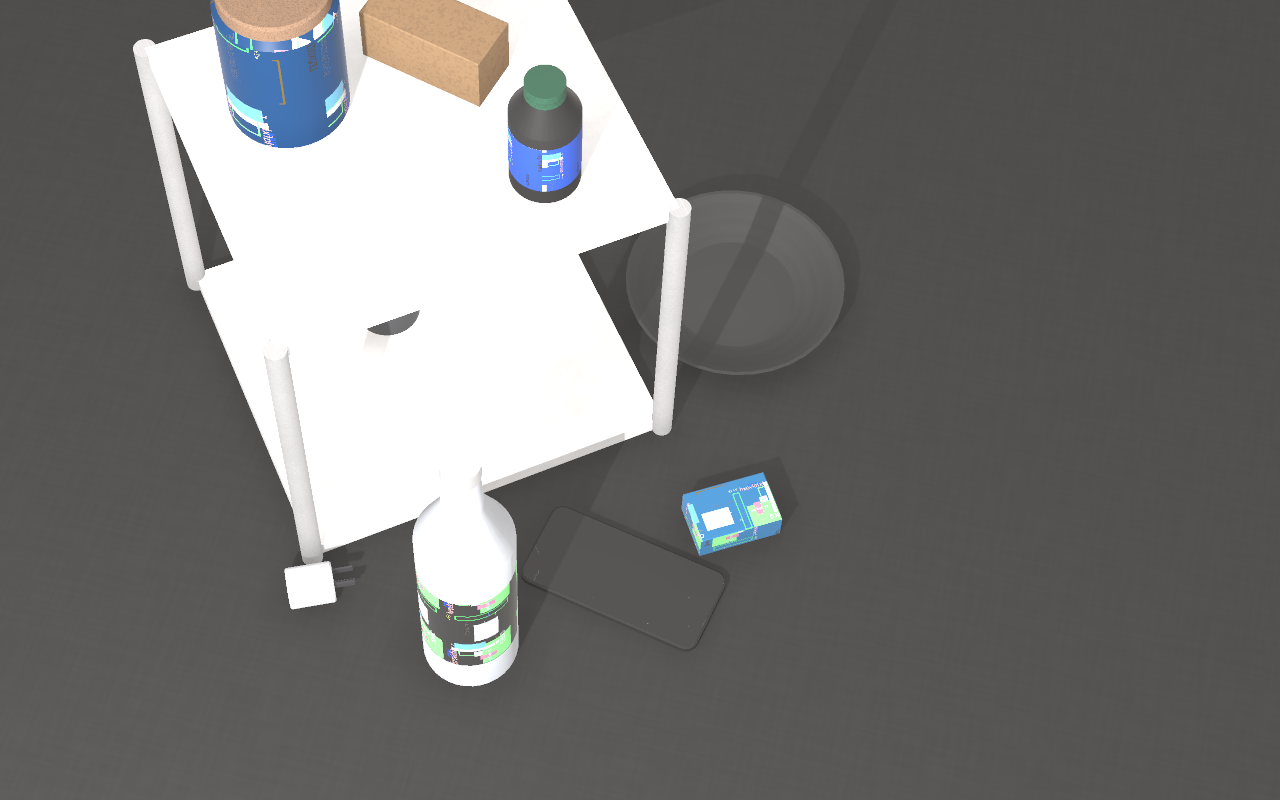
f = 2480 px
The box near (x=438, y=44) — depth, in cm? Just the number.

181

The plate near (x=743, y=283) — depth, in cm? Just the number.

215

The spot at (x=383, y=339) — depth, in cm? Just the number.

210

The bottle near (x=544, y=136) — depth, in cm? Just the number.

173

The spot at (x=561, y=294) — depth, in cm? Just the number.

213

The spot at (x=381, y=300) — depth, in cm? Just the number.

176

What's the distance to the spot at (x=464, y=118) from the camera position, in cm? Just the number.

184

